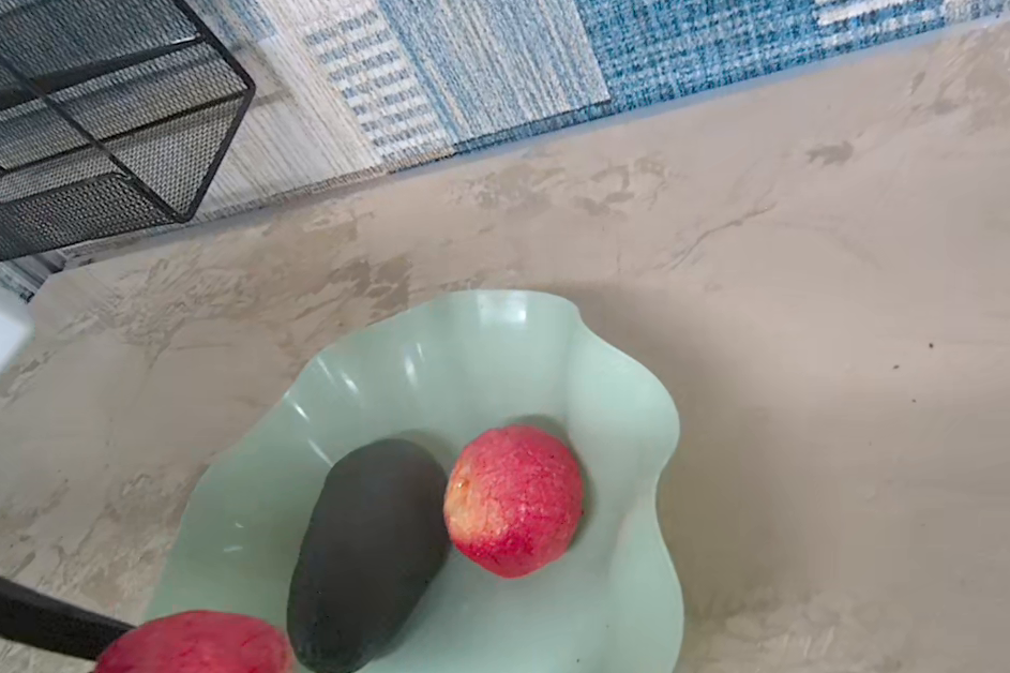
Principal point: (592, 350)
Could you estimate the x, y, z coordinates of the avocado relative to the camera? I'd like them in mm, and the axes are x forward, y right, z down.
(292, -86, 71)
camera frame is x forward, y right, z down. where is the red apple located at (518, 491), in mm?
(278, -27, 49)
